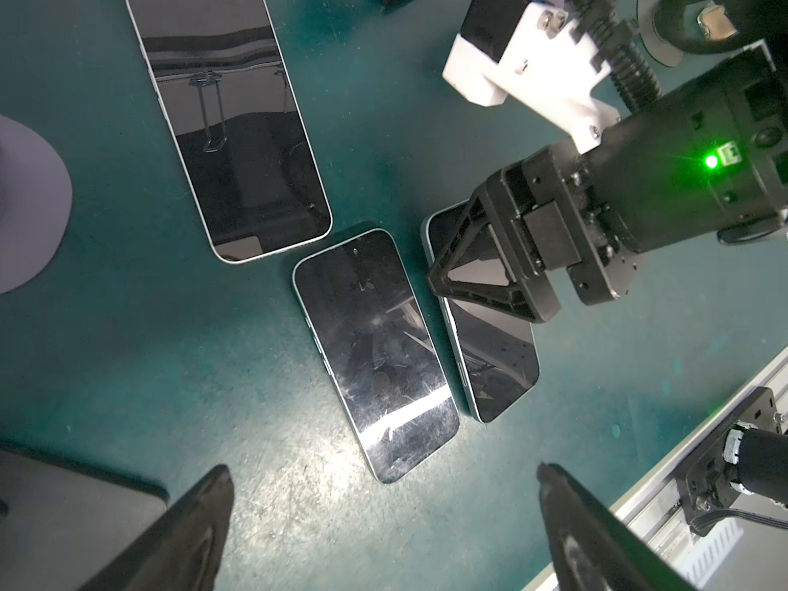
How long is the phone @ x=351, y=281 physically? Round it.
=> Approximately 15 cm.
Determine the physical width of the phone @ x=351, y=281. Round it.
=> Approximately 7 cm.
